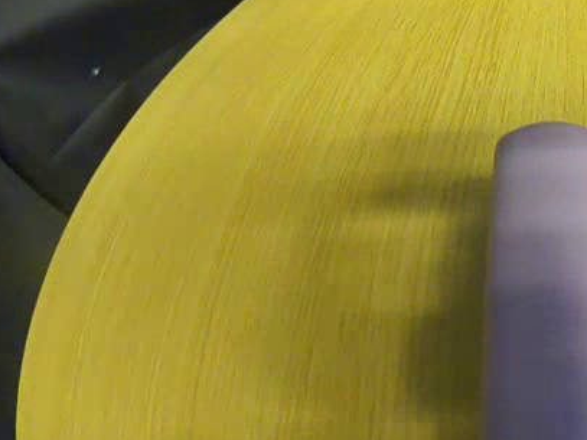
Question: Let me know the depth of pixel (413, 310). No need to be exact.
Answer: approx. 16 cm

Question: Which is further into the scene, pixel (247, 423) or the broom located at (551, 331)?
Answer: pixel (247, 423)

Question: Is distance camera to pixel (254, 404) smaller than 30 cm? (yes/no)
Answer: yes

